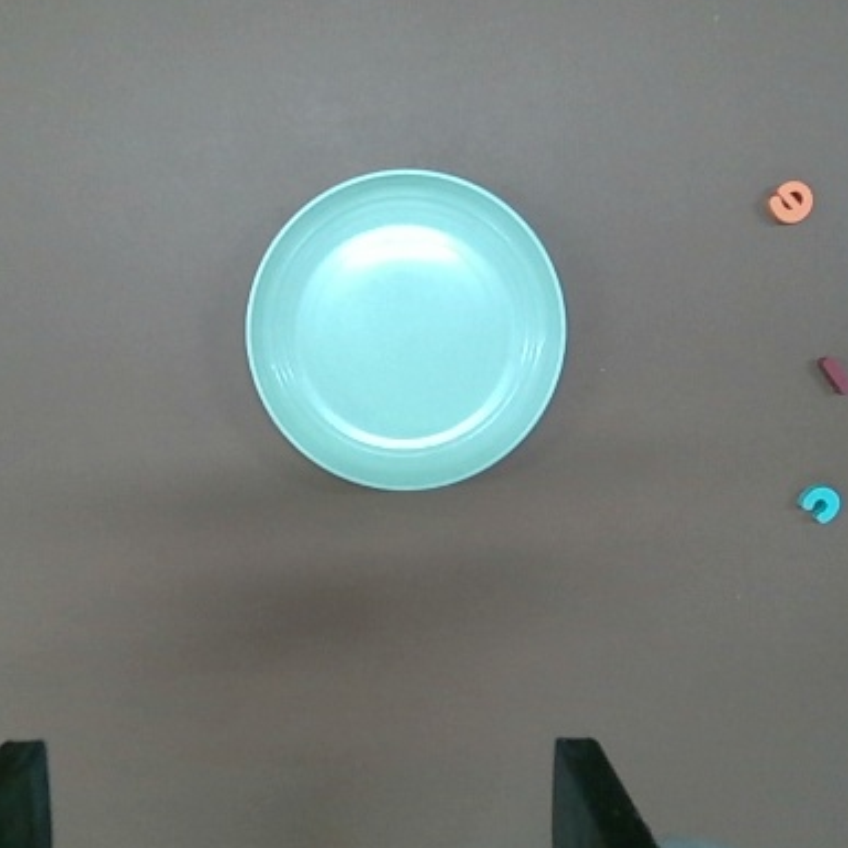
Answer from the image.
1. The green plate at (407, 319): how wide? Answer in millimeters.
196 millimeters
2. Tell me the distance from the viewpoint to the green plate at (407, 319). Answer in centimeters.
54.4 centimeters
